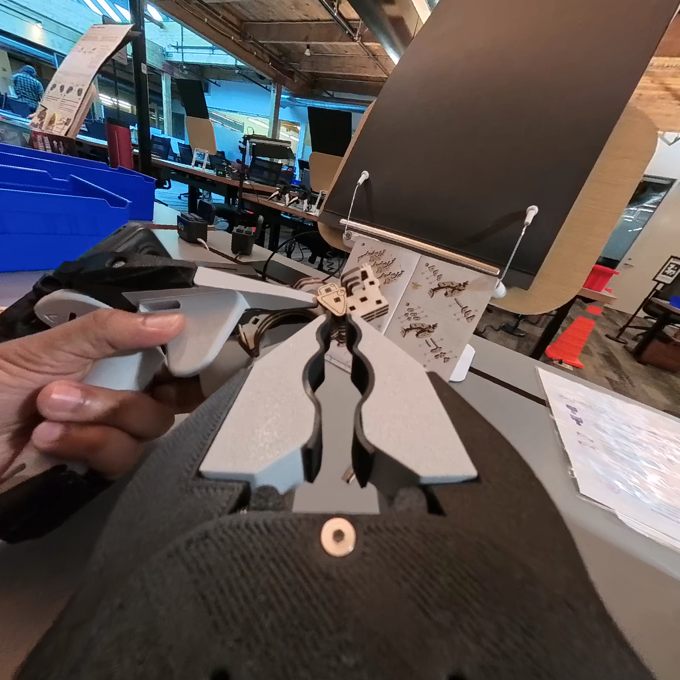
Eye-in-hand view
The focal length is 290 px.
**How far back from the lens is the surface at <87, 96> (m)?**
The distance from the camera to the surface at <87, 96> is 0.840 m.

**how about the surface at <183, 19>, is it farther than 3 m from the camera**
yep

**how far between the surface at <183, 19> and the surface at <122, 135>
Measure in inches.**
From the surface at <183, 19> to the surface at <122, 135> it is 265.8 in.

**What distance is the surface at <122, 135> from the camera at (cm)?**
The range from the camera to the surface at <122, 135> is 83.0 cm.

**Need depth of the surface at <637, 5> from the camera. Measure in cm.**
From the viewpoint of this photo, the surface at <637, 5> is 31.7 cm away.

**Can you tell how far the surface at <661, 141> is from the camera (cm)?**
The camera sees the surface at <661, 141> at a depth of 479.5 cm.

